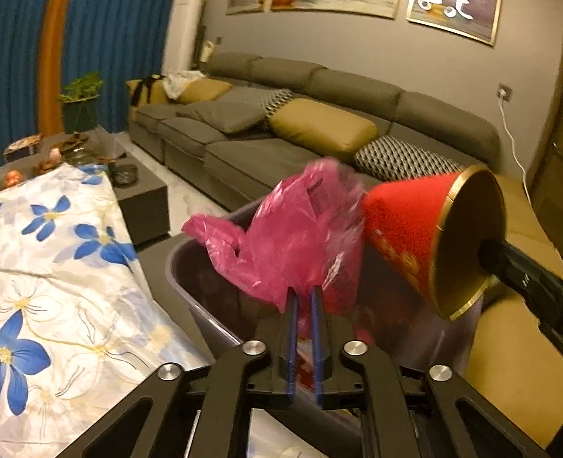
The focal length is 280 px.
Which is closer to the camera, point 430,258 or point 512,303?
point 430,258

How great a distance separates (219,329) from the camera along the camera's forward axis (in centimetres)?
15.3

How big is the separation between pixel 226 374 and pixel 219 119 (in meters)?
1.734

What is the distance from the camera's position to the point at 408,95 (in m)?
1.359

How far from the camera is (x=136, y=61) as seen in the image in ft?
7.612

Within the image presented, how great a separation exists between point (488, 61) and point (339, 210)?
1800 mm

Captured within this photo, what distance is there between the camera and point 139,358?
0.561ft

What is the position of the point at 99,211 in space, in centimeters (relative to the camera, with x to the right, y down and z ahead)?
(-25.4, -2.4, 32.1)

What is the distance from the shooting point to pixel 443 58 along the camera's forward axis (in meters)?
1.234

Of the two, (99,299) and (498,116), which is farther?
(498,116)

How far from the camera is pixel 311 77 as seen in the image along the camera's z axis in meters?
1.704

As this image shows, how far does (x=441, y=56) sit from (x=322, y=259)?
72.11 inches

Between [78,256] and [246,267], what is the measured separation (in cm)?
23.2

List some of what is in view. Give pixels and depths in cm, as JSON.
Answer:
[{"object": "blurry pink plastic bag", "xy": [295, 243], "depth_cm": 12.1}, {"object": "grey bin", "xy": [200, 292], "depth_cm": 23.3}]

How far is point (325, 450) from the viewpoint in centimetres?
13.9

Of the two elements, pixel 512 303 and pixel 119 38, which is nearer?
pixel 512 303

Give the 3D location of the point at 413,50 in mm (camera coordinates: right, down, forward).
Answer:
(824, -1164, 1340)

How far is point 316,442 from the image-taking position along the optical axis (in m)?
0.141
